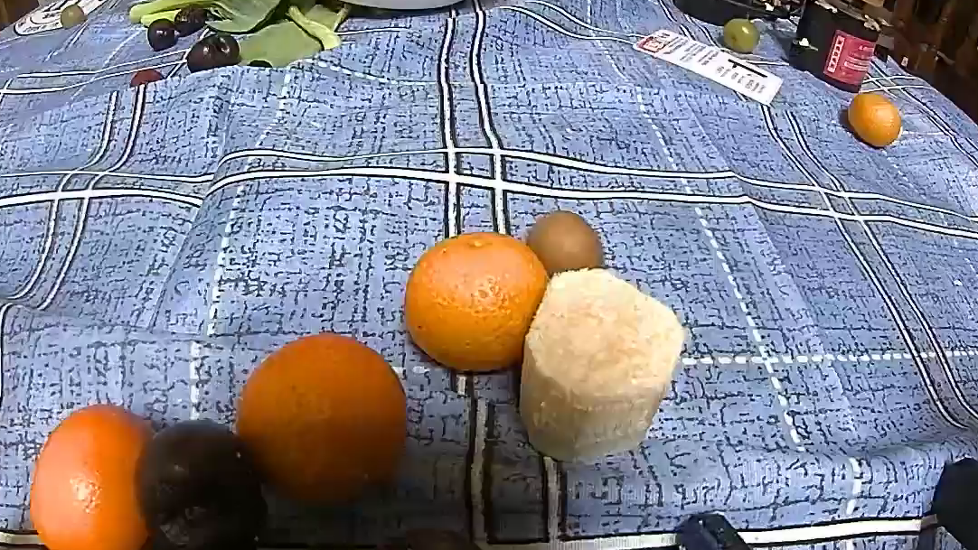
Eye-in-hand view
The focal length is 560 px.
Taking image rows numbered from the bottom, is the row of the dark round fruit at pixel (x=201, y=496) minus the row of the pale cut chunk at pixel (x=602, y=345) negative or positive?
negative
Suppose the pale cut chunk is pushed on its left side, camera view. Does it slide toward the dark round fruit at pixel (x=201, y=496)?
no
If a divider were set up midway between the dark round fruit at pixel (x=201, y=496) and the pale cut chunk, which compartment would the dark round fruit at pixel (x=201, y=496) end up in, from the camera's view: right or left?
left
